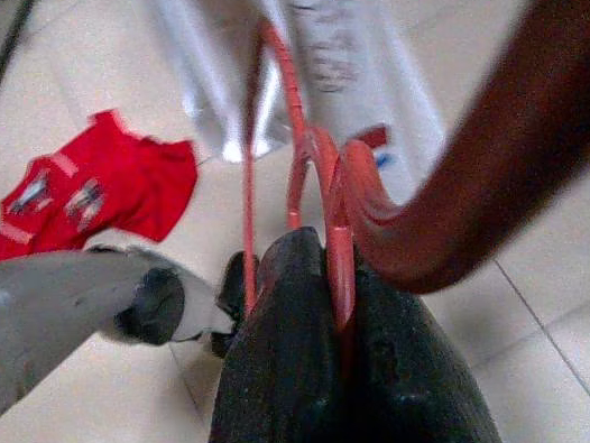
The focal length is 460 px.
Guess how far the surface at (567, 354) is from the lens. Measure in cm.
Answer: 63.3 cm
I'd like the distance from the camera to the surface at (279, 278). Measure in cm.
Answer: 7.1 cm
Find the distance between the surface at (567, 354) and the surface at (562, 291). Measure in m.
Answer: 0.087 m
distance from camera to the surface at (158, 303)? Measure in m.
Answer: 0.433 m
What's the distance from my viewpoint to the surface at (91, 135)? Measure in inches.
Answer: 36.1 in
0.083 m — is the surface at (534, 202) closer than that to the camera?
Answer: Yep
